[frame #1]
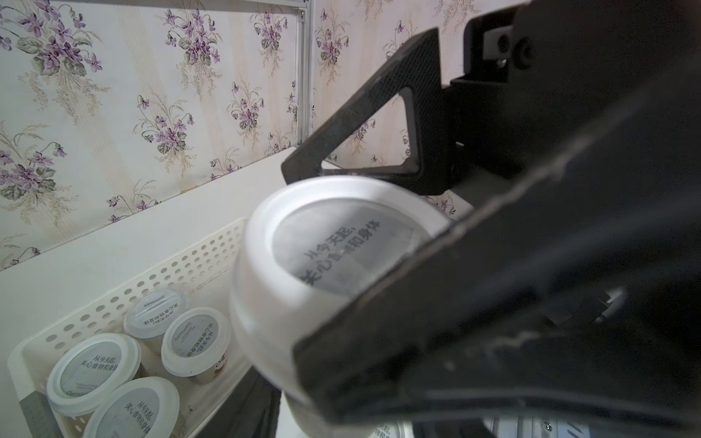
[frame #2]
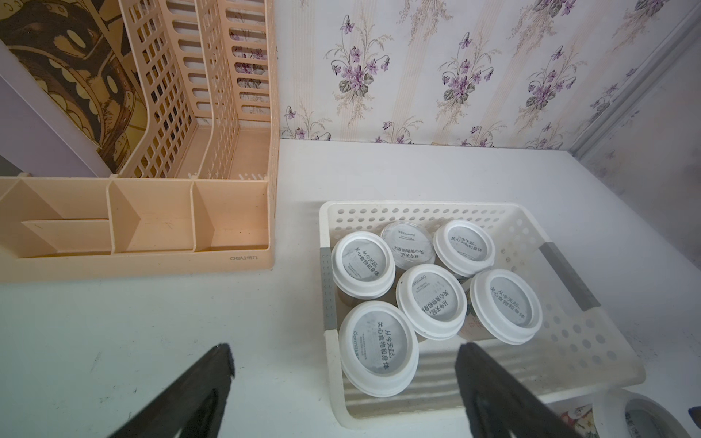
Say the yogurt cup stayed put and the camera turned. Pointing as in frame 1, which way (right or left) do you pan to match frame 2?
left
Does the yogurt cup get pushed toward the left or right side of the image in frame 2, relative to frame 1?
right
